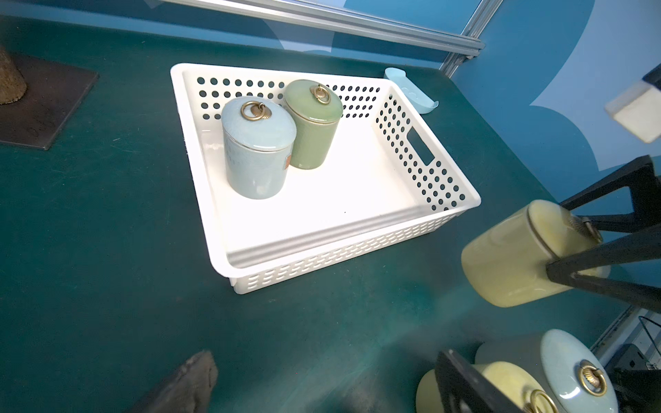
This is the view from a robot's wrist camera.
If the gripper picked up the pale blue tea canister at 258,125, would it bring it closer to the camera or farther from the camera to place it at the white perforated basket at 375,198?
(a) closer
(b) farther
(b)
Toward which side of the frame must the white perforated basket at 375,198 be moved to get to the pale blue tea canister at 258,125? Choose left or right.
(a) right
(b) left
(b)
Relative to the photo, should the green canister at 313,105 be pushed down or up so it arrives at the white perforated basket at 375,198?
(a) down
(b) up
(a)
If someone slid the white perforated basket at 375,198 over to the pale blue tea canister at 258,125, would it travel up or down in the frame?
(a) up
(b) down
(a)
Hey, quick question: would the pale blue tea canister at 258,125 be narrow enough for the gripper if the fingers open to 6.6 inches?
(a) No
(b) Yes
(b)
